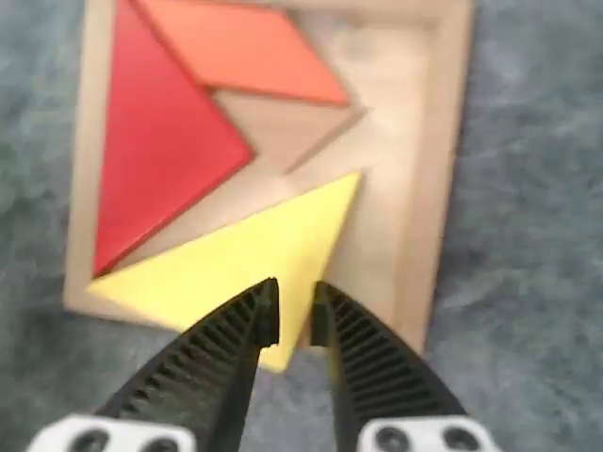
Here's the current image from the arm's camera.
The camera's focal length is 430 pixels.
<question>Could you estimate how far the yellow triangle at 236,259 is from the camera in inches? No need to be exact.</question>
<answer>roughly 6in</answer>
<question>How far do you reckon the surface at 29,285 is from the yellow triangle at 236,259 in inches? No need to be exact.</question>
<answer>roughly 3in</answer>
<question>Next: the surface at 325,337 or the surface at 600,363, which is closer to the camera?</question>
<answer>the surface at 325,337</answer>
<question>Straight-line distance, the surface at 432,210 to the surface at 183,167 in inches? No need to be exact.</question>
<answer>roughly 3in</answer>
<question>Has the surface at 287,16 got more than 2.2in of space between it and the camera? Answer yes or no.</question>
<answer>yes</answer>
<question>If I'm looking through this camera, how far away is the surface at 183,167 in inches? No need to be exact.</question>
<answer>roughly 6in</answer>
